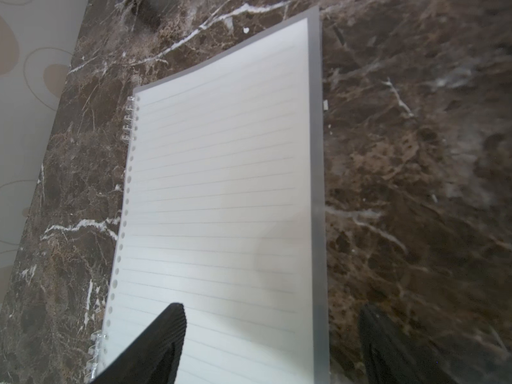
Tell me whether the large lined notebook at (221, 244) is left or right of the end effector.
Answer:
Left
How far does the hand need to go straight ahead to be even with the large lined notebook in centimeters? Roughly is fine.
Answer:
5 cm
